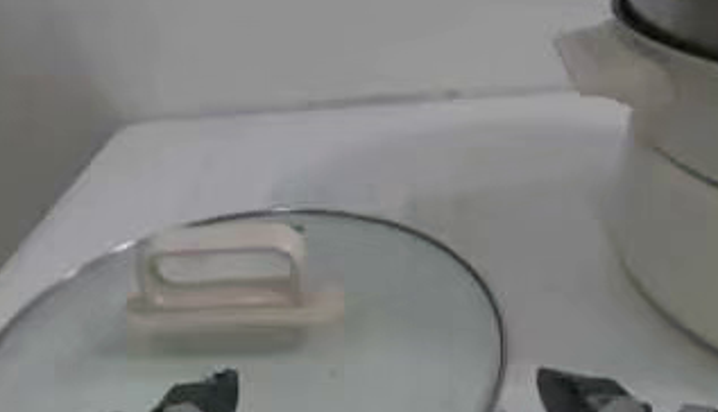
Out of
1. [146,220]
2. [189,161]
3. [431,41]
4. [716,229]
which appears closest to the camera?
[716,229]

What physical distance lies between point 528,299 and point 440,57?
0.335m

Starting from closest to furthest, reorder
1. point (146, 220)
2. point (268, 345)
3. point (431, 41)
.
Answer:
1. point (268, 345)
2. point (146, 220)
3. point (431, 41)

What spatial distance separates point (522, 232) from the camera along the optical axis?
1.600 feet

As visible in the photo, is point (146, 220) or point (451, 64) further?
point (451, 64)

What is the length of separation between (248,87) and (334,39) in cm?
9.6

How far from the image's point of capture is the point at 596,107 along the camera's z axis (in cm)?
65.9

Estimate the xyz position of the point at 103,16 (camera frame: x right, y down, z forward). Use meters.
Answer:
(-0.238, -0.176, 0.689)

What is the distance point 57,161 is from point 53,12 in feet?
0.501

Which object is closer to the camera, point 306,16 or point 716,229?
point 716,229

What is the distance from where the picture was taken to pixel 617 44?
35.9 cm

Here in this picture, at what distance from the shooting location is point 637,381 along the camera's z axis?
35.6 centimetres

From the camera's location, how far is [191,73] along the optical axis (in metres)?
0.711

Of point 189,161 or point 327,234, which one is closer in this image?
point 327,234

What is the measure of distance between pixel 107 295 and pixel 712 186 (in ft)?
1.126

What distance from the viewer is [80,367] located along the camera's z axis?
39.7cm

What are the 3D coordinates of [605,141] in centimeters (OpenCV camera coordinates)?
(19.7, -5.1, 59.5)

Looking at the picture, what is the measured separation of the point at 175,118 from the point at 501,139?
0.320 metres

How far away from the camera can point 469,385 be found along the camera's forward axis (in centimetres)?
36.1

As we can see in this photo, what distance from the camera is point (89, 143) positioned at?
0.745 meters

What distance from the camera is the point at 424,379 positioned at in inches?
14.54

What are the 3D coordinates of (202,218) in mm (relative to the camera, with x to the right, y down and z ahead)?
(-114, 9, 544)

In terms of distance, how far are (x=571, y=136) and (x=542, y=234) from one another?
159mm
